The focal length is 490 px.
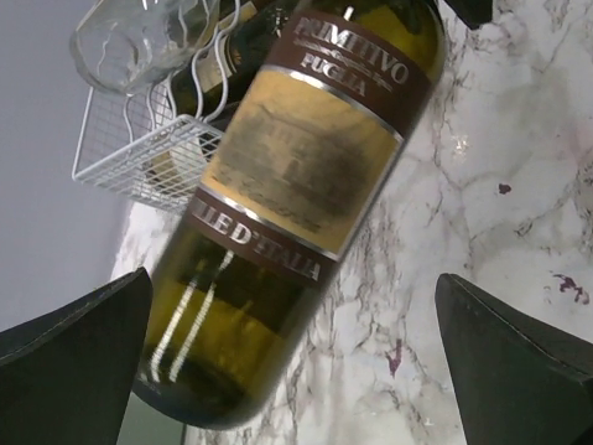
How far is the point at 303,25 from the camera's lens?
0.198 m

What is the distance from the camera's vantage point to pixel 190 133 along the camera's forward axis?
401mm

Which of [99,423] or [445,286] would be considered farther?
[445,286]

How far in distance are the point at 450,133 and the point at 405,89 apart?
0.202 m

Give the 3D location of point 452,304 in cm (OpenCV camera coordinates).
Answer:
(4.3, 2.3, 13.2)

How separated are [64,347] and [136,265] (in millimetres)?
605

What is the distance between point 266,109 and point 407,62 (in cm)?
6.0

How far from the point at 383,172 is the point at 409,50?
0.167 feet

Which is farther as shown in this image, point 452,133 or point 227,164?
point 452,133

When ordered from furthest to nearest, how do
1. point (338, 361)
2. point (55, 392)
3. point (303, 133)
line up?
1. point (338, 361)
2. point (303, 133)
3. point (55, 392)

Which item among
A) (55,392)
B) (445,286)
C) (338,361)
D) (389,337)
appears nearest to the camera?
(55,392)

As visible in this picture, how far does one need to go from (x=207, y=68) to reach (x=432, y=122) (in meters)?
0.229

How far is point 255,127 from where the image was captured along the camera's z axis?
0.195 metres

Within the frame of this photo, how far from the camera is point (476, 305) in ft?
0.373

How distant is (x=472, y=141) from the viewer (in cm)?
36.5

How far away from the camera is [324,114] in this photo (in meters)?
0.190

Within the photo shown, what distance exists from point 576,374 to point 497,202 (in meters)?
0.287

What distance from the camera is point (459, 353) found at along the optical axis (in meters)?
0.126

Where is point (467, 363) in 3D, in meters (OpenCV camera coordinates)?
(0.043, 0.035, 0.120)

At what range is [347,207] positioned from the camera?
200mm

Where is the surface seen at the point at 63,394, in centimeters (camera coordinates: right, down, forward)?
(-4.8, 3.5, 10.0)

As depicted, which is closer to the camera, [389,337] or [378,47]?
[378,47]

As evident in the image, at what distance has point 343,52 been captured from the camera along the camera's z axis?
0.190 m
